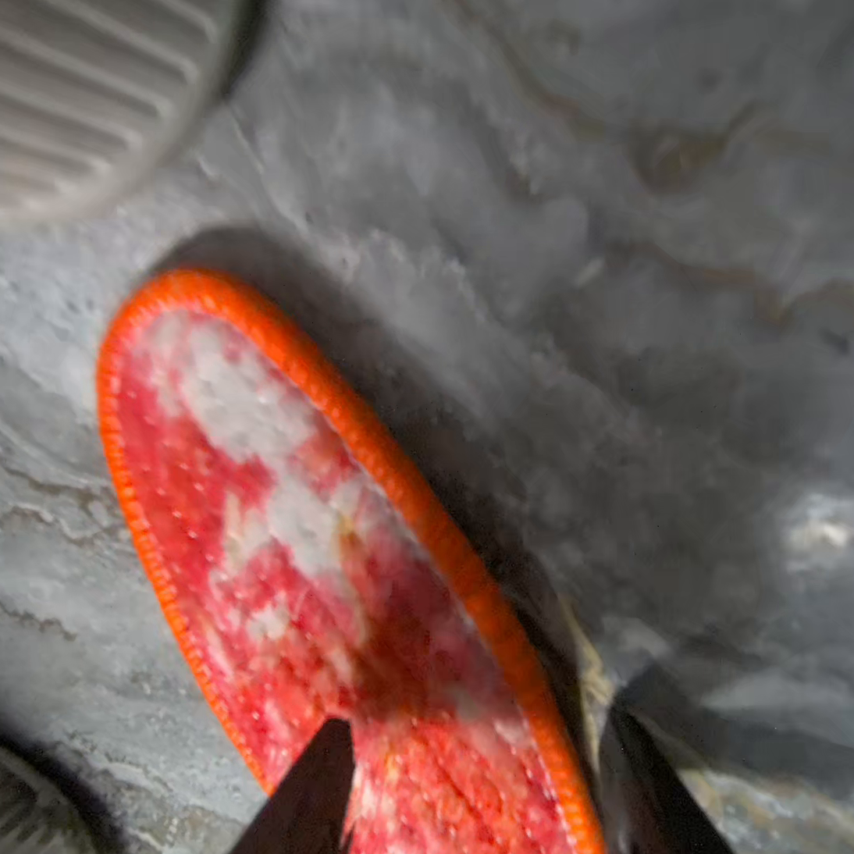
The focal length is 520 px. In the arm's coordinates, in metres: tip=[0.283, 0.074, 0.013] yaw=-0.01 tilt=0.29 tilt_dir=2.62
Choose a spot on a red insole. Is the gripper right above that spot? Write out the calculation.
Red insole: pixel (307, 521)
Going straight down, the gripper lands at: (484, 750)
Offset right in the picture: about -0.031 m
Offset up in the picture: about 0.040 m
Picture right, in the arm's axes = (cos(yaw), sin(yaw)) = (cos(-0.01), sin(-0.01)) = (1.000, -0.010)
Picture up, in the arm's axes = (-sin(yaw), cos(yaw)) = (0.010, 1.000)
Move = offset right * picture right + offset up * picture up = -0.031 * (1.000, -0.010) + 0.040 * (0.010, 1.000) = (-0.031, 0.040) m
New position = tip + move = (0.283, 0.074) + (-0.031, 0.040) = (0.252, 0.114) m
Distance to move = sqrt((-0.031)^2 + 0.040^2) = 0.051 m
Lined up (within 0.02 m)? 0.051 >= 0.02, so no
